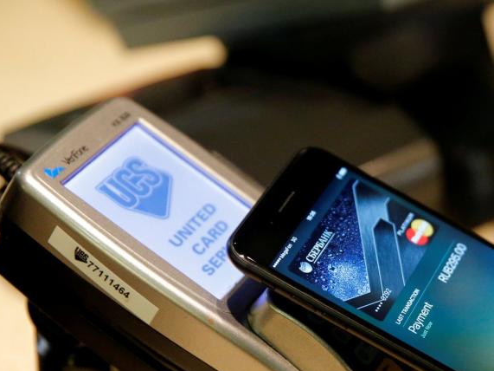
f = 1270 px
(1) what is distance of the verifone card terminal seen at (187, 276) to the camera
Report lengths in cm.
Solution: 42.1
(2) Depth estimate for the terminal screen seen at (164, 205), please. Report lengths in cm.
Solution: 43.8
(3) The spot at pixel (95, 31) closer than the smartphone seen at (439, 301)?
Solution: no
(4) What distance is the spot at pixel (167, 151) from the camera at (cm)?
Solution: 45.1
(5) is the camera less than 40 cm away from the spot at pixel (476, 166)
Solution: no
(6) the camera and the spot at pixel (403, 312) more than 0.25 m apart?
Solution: yes
